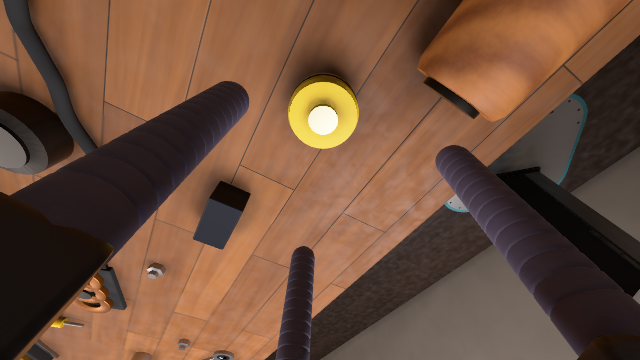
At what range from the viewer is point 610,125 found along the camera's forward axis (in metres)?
1.12

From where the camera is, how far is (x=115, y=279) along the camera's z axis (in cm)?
56.3

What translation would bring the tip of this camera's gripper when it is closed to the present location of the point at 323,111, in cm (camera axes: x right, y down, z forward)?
(-0.2, -7.9, 13.5)

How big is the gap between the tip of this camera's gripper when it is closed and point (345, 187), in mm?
266

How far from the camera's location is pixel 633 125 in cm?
112.1

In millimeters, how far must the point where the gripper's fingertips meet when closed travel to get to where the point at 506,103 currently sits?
195

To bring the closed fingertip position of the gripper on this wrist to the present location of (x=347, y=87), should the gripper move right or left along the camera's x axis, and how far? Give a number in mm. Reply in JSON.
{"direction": "right", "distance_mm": 27}

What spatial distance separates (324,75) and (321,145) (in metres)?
0.09

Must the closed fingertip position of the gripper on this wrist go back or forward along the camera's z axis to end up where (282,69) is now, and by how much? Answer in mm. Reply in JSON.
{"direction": "forward", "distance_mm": 162}

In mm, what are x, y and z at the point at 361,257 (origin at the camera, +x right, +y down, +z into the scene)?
(89, 167, 506)

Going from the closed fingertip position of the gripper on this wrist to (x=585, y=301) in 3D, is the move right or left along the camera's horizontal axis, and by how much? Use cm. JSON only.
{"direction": "right", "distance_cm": 5.6}

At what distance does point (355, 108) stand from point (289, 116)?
81 millimetres

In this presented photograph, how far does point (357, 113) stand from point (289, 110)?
8.5 centimetres

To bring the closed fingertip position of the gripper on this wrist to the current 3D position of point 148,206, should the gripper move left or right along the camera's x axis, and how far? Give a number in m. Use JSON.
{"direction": "left", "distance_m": 0.041}

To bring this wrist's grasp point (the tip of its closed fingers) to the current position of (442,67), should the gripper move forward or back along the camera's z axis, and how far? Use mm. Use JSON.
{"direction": "forward", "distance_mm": 79}

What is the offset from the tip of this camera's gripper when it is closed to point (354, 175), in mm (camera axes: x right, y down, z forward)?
(52, -6, 249)

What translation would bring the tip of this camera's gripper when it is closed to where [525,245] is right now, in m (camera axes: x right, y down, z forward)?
(0.056, 0.021, -0.071)

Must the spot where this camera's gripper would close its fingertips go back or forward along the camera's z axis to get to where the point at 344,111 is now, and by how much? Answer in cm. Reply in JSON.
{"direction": "forward", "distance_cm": 14.5}

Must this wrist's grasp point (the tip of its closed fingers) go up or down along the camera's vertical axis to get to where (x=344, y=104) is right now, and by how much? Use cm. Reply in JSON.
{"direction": "up", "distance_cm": 8.9}

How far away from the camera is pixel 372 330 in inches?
87.51
